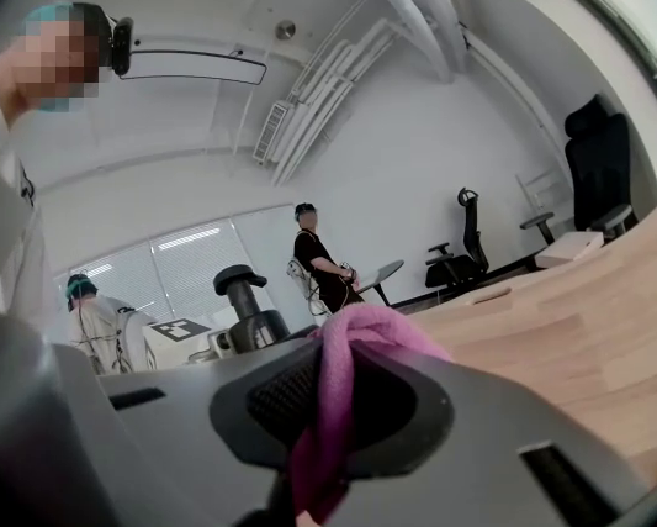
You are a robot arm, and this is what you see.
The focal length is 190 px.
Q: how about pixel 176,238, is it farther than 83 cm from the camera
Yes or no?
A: yes
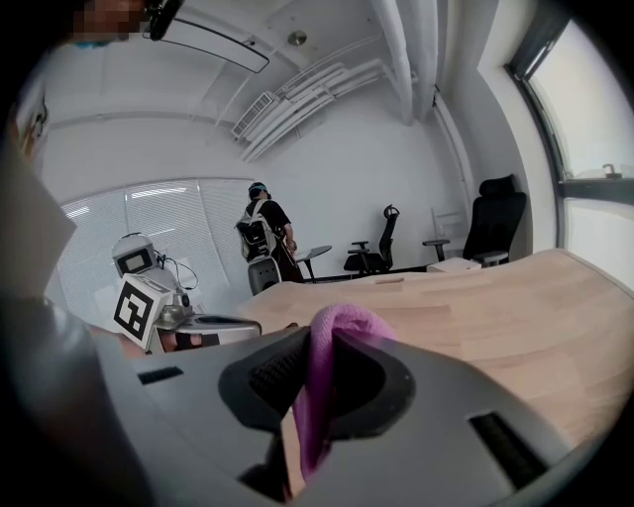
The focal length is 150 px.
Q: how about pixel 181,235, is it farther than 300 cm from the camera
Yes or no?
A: no
